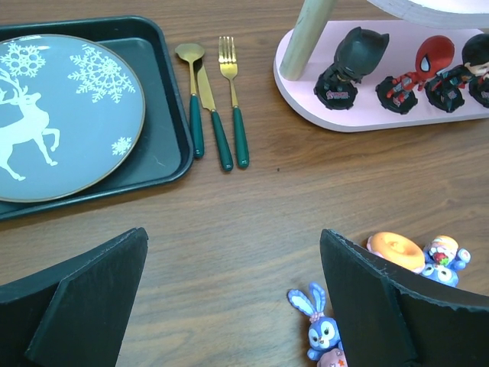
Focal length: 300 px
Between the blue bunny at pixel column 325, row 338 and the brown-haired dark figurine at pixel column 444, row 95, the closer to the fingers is the blue bunny.
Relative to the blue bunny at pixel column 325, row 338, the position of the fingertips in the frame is higher.
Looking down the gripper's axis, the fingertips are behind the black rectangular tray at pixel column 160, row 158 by 0.18 meters.
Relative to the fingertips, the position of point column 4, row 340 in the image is lower.
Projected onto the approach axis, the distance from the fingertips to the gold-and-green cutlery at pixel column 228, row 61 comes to 0.32 meters.
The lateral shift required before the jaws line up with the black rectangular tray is 0.09 meters left.
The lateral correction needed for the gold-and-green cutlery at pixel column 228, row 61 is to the left.
